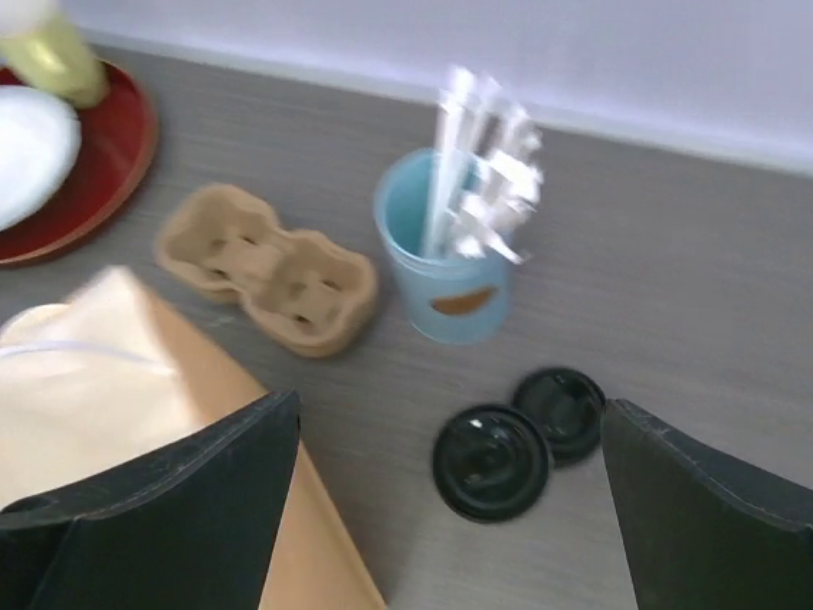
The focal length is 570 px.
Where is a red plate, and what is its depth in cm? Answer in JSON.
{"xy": [121, 125], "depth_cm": 66.8}
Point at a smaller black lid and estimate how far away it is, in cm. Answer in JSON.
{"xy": [557, 396], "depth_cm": 49.0}
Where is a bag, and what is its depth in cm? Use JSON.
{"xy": [105, 377], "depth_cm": 27.6}
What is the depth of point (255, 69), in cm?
70.5
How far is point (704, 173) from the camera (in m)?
0.622
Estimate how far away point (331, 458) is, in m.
0.519
